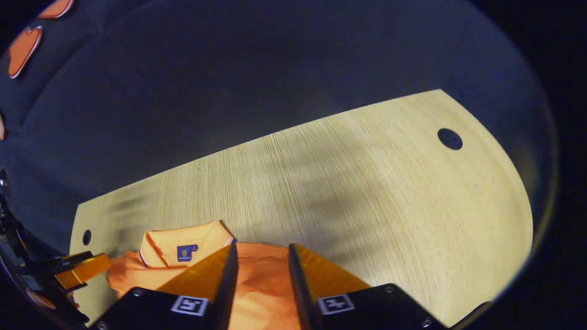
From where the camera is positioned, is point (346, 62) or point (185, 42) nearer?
point (185, 42)

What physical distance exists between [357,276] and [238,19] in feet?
1.081

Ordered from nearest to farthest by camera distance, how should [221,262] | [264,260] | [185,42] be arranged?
[221,262], [185,42], [264,260]

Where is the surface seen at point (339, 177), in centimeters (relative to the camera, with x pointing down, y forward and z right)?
(2.0, 26.6, 6.4)

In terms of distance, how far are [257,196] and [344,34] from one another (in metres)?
0.272

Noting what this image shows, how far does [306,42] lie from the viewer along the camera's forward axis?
190 millimetres

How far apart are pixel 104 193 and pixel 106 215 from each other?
8.5cm

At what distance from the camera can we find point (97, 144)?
20.8 cm

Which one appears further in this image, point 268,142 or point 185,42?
point 268,142

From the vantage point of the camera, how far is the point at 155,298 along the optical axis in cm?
5.3

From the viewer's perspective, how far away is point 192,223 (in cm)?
25.3

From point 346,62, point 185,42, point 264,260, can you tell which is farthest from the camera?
point 346,62

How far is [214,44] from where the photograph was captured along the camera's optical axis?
161mm

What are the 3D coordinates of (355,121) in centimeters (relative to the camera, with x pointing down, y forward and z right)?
(-8.5, 32.7, 11.2)

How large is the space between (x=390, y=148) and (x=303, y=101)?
0.156 m

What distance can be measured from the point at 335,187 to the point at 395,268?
5.68 inches

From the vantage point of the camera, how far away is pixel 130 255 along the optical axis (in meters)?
0.212

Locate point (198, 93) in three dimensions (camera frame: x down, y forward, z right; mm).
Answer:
(-105, 214, -117)

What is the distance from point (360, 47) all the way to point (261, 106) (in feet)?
0.567

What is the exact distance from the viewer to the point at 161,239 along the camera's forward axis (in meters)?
0.231

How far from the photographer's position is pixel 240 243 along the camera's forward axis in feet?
0.739

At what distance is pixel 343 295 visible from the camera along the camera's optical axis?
7.3cm

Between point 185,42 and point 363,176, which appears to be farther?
point 363,176
